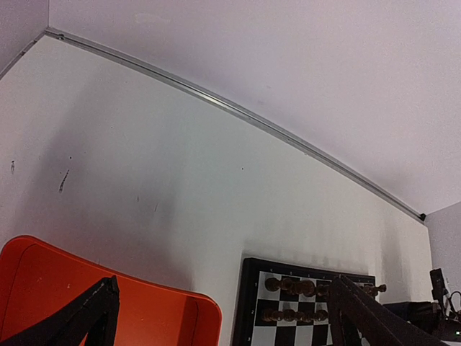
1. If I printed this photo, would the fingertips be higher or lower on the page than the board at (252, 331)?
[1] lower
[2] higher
2
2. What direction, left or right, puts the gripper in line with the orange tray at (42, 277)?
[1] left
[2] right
1
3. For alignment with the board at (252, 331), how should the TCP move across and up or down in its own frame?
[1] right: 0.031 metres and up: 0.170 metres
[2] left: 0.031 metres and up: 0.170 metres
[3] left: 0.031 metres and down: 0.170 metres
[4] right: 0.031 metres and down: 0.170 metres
4
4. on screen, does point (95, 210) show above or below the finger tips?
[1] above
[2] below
1
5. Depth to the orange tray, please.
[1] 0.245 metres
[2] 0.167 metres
2
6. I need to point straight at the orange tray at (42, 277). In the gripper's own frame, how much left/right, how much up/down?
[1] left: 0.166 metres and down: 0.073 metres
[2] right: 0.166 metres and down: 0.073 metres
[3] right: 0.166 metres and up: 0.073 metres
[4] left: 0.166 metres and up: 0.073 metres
1
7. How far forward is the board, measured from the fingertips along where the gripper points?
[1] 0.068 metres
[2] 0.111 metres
1
